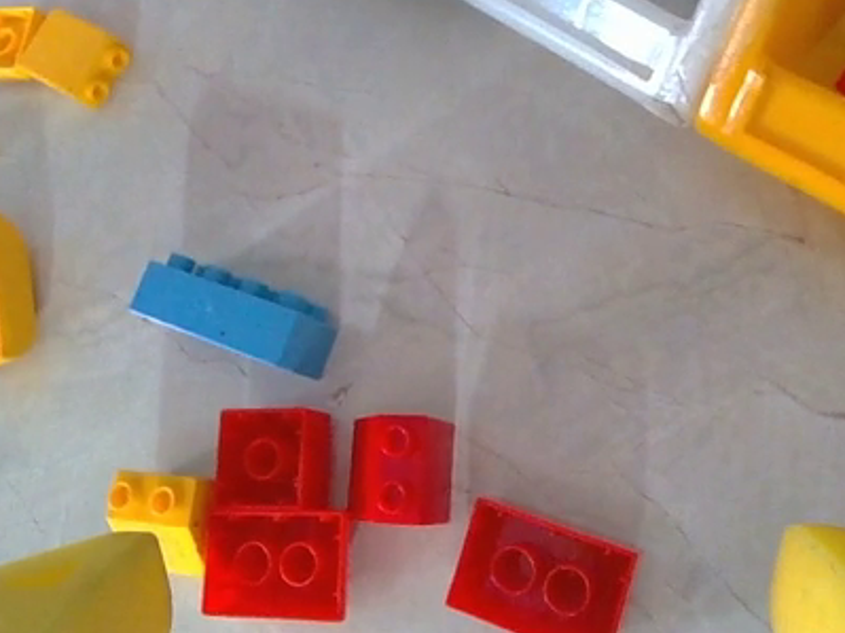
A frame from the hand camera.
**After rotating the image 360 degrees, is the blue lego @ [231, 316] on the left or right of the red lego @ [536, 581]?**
Left

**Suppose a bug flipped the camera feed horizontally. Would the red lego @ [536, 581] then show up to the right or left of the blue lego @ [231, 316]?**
Left

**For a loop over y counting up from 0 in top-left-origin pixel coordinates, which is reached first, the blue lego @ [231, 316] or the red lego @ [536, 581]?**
The blue lego

